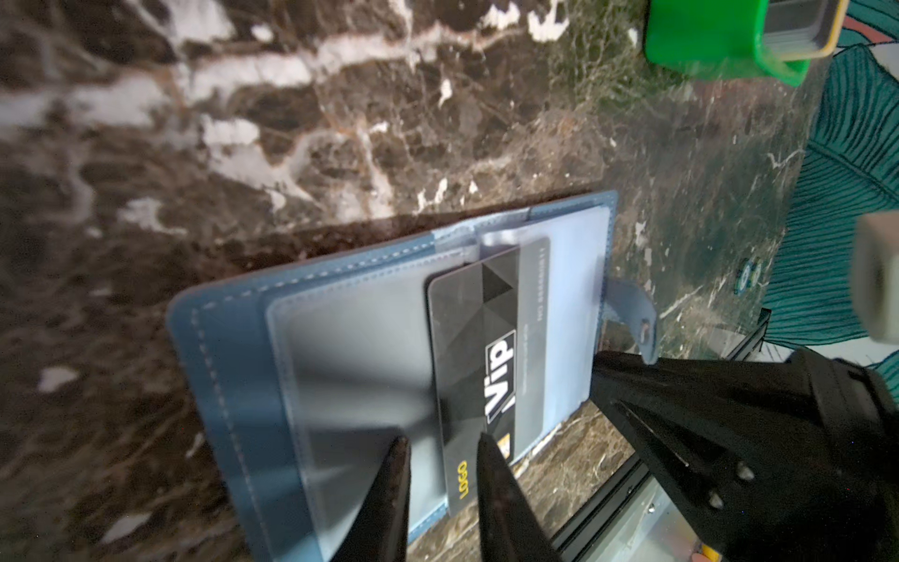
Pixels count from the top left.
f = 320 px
Query: Does dragging the small green tray at column 703, row 36 rightward take it away from the middle of the image?
Result: yes
Query: After exchanging the two side halves of this picture, would the left half contain the part of the small green tray at column 703, row 36?
Result: yes
